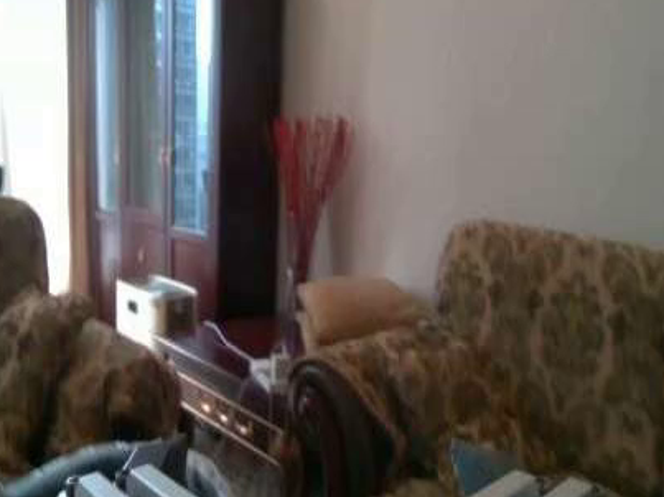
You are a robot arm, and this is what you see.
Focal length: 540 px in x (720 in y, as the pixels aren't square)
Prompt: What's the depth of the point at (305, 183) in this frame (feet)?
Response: 8.5

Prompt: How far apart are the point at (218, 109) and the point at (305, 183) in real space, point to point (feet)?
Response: 1.7

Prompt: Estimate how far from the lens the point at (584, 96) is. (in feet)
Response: 6.3

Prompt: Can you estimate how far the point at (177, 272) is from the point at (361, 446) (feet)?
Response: 5.9

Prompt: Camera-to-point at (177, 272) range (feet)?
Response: 9.6

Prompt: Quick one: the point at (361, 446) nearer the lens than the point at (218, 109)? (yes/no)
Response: Yes.

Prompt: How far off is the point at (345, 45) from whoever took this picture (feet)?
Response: 8.6

